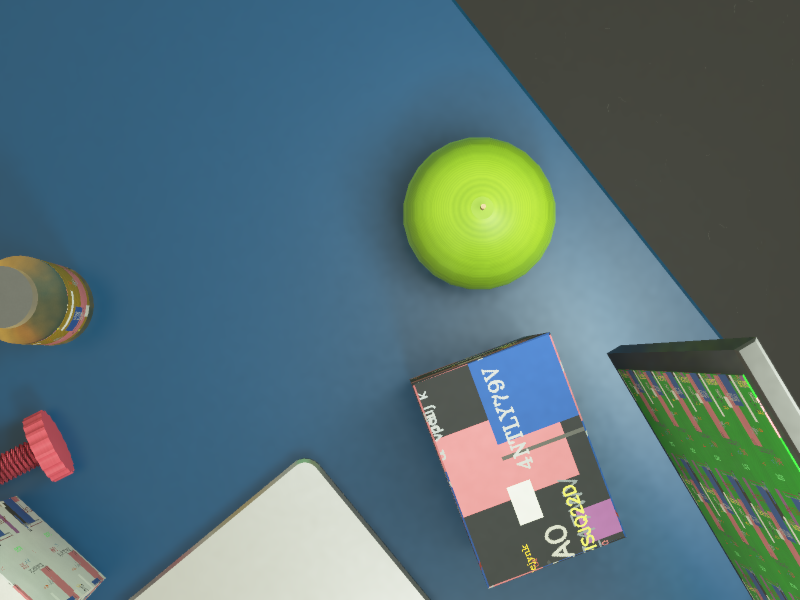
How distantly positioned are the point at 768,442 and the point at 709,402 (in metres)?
0.07

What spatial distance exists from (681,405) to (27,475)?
417 millimetres

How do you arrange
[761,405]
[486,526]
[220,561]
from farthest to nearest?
[220,561] > [486,526] > [761,405]

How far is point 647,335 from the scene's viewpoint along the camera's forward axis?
3.284ft

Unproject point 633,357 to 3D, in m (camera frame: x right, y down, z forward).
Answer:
(0.104, 0.026, 0.804)

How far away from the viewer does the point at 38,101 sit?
1.00m

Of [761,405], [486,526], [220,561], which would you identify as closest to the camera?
[761,405]

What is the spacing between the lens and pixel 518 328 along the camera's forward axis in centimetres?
100.1

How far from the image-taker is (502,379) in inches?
32.68

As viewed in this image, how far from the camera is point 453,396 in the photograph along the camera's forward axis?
2.722ft

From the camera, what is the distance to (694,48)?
6.173 feet

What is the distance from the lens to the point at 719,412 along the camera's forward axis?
0.65 metres

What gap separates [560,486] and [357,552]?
191 millimetres

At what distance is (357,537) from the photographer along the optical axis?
98.5cm

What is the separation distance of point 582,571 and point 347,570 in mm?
130

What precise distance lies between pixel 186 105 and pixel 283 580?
269 millimetres

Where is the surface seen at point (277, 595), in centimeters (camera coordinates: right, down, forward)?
(-6.7, 16.2, 98.4)

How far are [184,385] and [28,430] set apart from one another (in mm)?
90

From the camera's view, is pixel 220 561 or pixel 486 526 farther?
pixel 220 561

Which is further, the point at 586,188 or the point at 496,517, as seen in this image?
the point at 586,188

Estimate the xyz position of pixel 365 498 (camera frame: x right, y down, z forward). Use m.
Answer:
(-0.019, 0.110, 0.998)

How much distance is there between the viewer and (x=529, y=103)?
39.57 inches
